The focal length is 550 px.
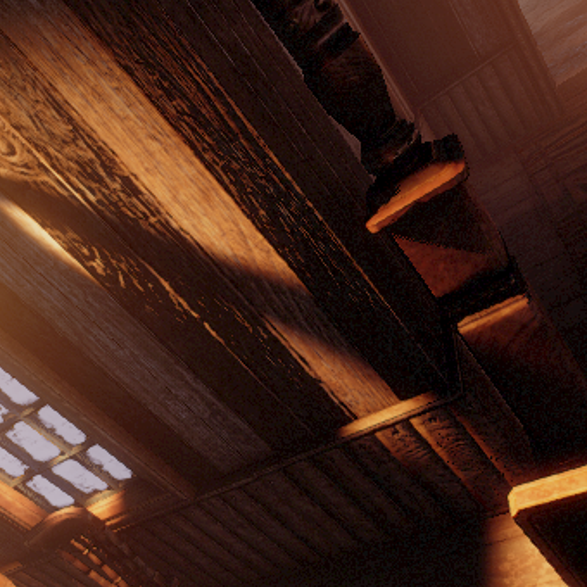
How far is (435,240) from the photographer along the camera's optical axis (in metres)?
1.96

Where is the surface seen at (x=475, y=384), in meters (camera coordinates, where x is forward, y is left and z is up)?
(2.49, -0.83, -0.42)

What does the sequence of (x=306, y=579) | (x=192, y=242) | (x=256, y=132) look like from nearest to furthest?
1. (x=256, y=132)
2. (x=192, y=242)
3. (x=306, y=579)

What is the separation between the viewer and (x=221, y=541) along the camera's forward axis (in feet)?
10.2

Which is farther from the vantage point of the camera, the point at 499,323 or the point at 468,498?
the point at 468,498

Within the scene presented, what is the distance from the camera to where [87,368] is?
99.1 inches

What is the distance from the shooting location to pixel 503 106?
5439 mm

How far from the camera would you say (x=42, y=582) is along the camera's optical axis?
12.2 feet

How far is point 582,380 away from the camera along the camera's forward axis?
2.31 meters

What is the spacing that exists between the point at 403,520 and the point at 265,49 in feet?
7.58

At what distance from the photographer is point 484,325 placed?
2124 millimetres

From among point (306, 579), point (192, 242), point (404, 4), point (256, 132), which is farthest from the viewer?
point (404, 4)

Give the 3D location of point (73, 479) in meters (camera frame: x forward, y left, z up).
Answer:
(8.96, 3.66, -3.11)

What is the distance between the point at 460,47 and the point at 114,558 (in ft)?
16.5

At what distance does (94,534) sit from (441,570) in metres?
1.99

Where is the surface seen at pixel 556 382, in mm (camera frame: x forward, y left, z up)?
(2230, -1071, -369)

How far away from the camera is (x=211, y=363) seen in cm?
240

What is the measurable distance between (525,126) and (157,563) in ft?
16.5

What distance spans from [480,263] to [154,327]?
1.32 m

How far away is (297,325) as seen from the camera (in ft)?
7.29

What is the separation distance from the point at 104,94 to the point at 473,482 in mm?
2229

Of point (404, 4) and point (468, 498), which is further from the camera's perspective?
point (404, 4)

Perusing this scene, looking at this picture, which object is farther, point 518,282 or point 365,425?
point 365,425
